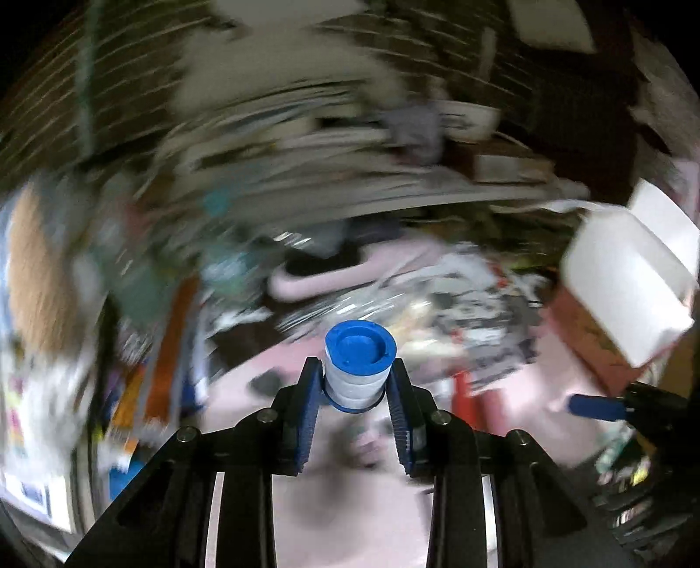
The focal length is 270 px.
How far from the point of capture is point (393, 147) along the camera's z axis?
323 millimetres

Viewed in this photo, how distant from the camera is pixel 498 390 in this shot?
167mm

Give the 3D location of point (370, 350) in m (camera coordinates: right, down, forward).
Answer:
(0.008, 0.022, 0.111)

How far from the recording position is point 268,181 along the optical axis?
25.4 cm

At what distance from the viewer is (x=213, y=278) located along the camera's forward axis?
217 millimetres

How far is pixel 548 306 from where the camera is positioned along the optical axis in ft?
0.818

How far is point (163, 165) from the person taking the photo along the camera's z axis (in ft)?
0.876

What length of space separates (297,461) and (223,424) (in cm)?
12.2

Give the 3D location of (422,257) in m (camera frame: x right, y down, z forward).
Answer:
(0.080, -0.045, 0.289)

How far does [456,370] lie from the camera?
7.70 inches

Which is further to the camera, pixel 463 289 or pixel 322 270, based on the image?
pixel 463 289

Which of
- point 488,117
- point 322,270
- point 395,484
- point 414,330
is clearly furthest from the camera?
point 488,117

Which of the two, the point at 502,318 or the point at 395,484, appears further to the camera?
the point at 502,318

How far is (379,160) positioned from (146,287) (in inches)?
10.96

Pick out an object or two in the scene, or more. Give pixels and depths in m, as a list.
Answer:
- pink mat (350,516): 0.120 m
- small spool (359,363): 0.107 m

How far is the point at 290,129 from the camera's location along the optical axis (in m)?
0.255

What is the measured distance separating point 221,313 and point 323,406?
0.412 ft

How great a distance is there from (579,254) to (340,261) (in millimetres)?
232
